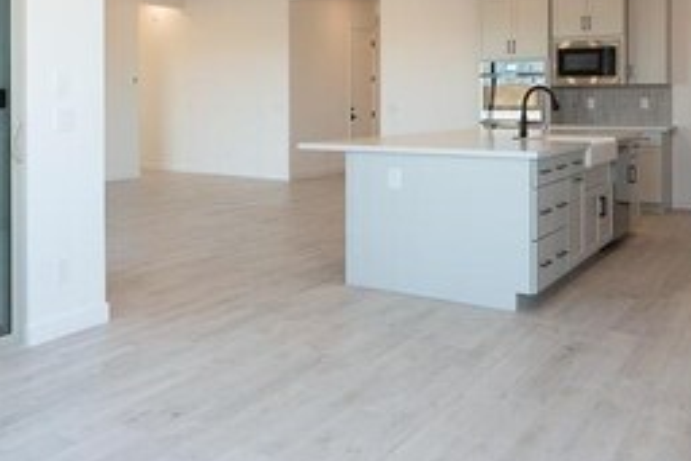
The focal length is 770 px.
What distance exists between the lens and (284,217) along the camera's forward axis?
7.73 metres

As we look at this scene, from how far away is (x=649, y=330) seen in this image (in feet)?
14.0

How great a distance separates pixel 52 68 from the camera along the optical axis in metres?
3.53

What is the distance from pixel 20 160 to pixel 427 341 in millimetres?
2149

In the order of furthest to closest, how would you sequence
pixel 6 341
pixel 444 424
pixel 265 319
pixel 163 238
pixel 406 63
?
1. pixel 406 63
2. pixel 163 238
3. pixel 265 319
4. pixel 6 341
5. pixel 444 424

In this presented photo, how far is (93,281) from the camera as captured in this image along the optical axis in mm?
3919

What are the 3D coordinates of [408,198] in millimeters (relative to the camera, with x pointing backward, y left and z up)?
(-4780, -364, 223)

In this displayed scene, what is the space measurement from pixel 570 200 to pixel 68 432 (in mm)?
3485

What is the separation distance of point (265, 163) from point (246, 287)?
6.16 meters

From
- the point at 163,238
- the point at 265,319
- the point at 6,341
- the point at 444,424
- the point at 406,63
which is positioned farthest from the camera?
the point at 406,63

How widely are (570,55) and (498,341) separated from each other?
5.03 m

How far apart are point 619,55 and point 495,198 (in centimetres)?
432

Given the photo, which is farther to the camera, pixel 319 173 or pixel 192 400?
pixel 319 173

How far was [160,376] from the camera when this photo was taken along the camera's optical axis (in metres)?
3.35

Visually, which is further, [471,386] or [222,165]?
[222,165]

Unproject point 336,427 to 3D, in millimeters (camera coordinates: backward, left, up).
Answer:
(-2938, 53, -683)

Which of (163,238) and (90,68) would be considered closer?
(90,68)

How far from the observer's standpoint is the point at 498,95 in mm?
8723

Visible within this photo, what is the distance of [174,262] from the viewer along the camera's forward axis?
553 centimetres

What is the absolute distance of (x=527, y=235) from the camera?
4.44 m

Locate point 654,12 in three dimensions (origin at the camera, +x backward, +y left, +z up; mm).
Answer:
(-8109, -3163, 2305)

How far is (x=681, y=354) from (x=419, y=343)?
119 centimetres

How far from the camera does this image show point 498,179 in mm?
4466
